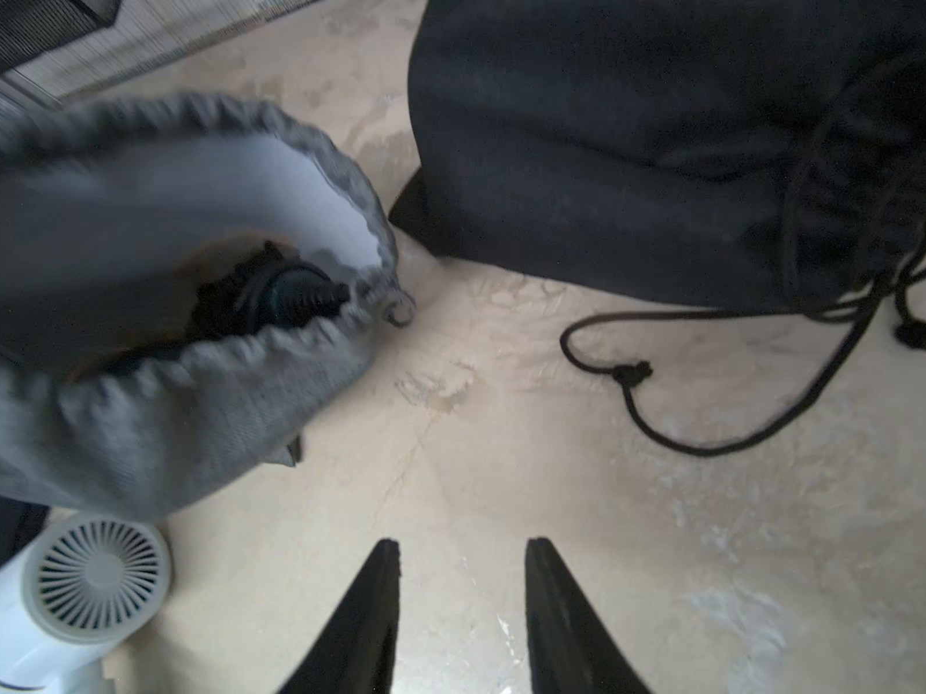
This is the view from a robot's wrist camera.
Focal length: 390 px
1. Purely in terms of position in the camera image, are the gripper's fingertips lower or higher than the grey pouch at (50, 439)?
lower
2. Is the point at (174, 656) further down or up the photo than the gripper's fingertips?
down
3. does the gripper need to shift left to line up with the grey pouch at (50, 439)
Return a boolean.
true
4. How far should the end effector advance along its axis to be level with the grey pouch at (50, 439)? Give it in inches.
approx. 0.7 in
